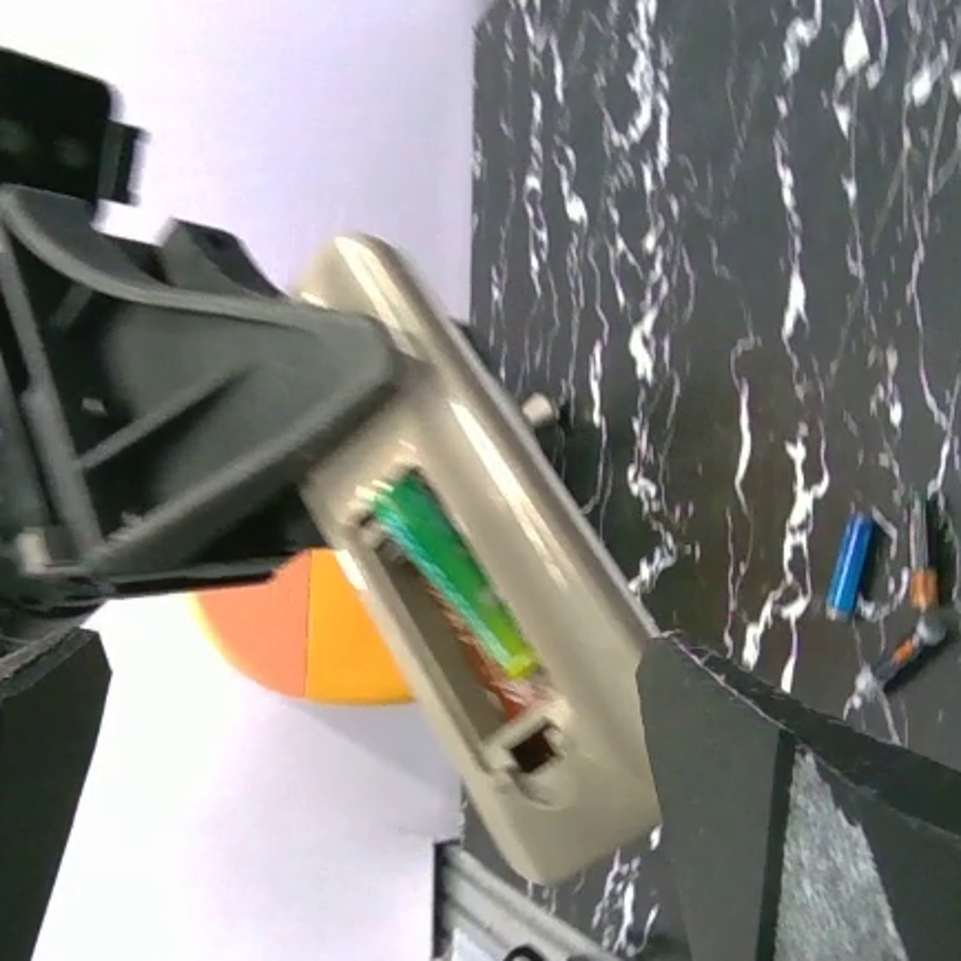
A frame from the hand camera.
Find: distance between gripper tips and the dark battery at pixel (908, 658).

It's 11.6 inches.

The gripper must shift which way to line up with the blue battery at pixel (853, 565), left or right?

It's right for the blue battery at pixel (853, 565).

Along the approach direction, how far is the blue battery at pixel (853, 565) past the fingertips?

Something like 6.4 inches.

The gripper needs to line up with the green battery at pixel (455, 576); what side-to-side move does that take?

Should be 0.6 inches to the right.

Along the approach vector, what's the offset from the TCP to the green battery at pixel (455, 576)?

The green battery at pixel (455, 576) is 1.0 inches ahead.

